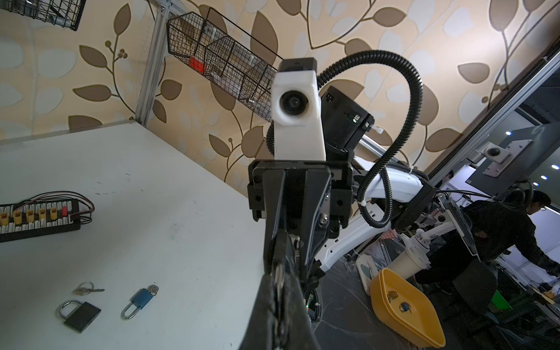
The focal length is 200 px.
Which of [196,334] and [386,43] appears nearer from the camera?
[196,334]

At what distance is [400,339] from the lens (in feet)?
2.10

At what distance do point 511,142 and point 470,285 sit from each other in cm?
232.0

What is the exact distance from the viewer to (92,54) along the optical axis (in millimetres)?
550

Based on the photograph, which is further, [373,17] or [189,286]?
[373,17]

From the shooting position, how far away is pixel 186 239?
0.52m

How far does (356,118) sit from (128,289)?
485 millimetres

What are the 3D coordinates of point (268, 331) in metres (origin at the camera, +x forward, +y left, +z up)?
(0.062, 0.004, -0.046)

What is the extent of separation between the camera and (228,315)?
435 mm

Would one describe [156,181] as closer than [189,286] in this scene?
No

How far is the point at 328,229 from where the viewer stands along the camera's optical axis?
189 mm

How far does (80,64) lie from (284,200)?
28.64 inches

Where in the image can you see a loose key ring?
(86, 289)

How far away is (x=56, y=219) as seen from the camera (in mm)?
384

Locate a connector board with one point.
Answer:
(34, 218)

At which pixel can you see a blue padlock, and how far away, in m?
(140, 300), 0.368 m

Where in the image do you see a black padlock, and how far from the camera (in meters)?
(80, 315), 0.315 meters

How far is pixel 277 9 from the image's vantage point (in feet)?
2.00

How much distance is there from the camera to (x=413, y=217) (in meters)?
0.43

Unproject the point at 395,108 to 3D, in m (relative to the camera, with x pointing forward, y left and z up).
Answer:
(0.632, -0.371, 0.200)

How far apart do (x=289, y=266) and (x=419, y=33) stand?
2.397 ft
